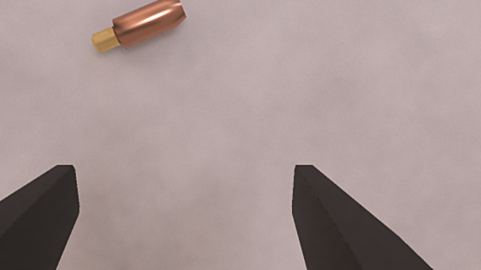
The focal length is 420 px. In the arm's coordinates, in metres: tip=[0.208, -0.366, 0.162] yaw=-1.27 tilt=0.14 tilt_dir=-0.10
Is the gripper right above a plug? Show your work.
Plug: pixel (141, 24)
Where the gripper would land: (185, 112)
Gap right in the picture ≈ -0.021 m
Gap up in the picture ≈ 0.048 m
Picture right, in the arm's axes = (cos(yaw), sin(yaw)) = (cos(-1.27), sin(-1.27)) = (0.296, -0.955)
Picture up, in the arm's axes = (-sin(yaw), cos(yaw)) = (0.955, 0.296)
Move = gap right × picture right + gap up × picture up = -0.021 × (0.296, -0.955) + 0.048 × (0.955, 0.296) = (0.040, 0.034) m
New position = tip + move = (0.208, -0.366) + (0.040, 0.034) = (0.248, -0.332) m
Length of the move = √(0.040² + 0.034²) = 0.052 m
Lined up (within 0.02 m)? 0.052 ≥ 0.02, so no
